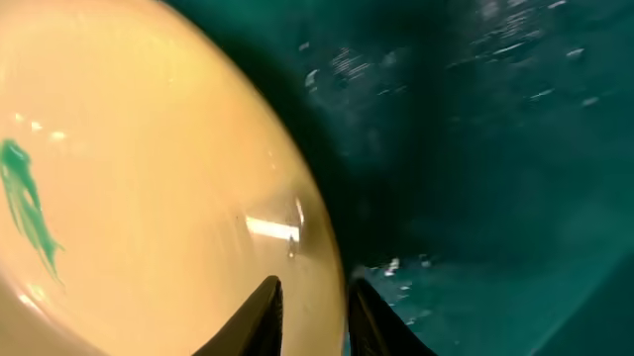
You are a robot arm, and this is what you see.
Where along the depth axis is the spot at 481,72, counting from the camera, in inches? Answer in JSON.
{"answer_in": 3.1}
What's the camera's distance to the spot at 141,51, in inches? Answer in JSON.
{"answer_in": 3.9}
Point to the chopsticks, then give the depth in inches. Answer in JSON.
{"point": null, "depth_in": null}
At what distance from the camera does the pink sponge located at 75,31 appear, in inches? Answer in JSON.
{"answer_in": null}
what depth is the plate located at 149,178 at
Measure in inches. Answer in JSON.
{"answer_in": 4.4}
